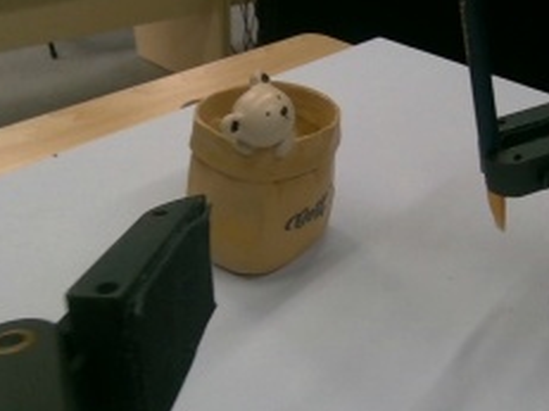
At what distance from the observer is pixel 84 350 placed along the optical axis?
0.074 meters

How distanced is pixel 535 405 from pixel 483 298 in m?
0.065

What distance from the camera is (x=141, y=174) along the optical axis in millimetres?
358

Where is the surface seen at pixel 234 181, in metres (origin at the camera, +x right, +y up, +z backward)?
(-0.018, 0.011, -0.248)

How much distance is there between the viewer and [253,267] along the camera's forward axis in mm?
269

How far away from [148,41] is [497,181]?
2255 millimetres

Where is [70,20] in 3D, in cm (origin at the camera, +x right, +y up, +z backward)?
(-57.7, 52.9, -156.5)

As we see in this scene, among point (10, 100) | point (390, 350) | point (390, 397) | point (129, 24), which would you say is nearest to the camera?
point (390, 397)

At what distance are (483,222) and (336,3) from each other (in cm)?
106.8

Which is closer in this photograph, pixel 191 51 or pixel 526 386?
pixel 526 386

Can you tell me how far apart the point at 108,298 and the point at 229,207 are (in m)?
0.185

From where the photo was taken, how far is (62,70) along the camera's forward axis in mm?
2211

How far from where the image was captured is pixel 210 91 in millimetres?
519

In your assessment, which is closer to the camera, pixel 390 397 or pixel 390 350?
pixel 390 397

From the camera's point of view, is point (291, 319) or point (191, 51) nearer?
point (291, 319)

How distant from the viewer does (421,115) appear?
443 millimetres

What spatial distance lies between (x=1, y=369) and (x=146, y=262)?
23 mm

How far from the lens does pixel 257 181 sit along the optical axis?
24.4 centimetres

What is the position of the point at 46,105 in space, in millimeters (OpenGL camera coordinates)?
(-809, 356, -1961)

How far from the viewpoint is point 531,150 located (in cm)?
18.9

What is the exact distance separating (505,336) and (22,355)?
0.235m

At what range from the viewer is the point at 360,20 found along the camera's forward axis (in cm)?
120.8

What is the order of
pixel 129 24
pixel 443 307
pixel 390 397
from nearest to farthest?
pixel 390 397, pixel 443 307, pixel 129 24
